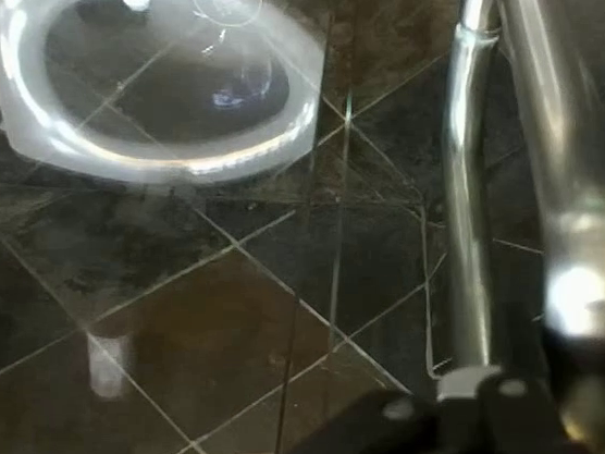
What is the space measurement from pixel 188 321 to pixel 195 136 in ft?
0.957

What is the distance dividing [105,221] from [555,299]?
1224 mm

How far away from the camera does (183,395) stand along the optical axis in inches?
48.92

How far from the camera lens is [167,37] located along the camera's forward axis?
44.65 inches

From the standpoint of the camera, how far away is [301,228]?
1.377 metres

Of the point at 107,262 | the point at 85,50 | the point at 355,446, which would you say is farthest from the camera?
the point at 107,262

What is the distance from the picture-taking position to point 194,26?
113.4 centimetres

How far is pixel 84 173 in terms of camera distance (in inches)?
48.43

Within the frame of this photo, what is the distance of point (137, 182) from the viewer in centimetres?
125.8

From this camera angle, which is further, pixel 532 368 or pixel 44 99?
pixel 44 99

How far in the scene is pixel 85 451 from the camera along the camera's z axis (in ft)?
3.902

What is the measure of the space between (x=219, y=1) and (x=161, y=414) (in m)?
0.598

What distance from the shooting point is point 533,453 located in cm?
9.8

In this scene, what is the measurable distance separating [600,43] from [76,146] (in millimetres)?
867

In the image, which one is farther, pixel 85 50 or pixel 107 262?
pixel 107 262

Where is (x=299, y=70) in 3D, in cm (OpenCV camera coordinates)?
(0.0, -22.6, 117.7)

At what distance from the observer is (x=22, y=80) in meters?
1.117

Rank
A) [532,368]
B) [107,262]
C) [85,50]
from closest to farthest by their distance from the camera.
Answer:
[532,368]
[85,50]
[107,262]

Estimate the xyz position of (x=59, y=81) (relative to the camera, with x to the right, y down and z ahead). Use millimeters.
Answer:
(-312, -190, 1126)

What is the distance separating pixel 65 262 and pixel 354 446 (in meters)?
1.247

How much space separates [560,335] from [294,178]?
1.164 meters

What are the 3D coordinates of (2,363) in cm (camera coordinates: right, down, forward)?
(-42.4, 19.8, 123.5)

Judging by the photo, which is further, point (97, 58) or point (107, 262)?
point (107, 262)
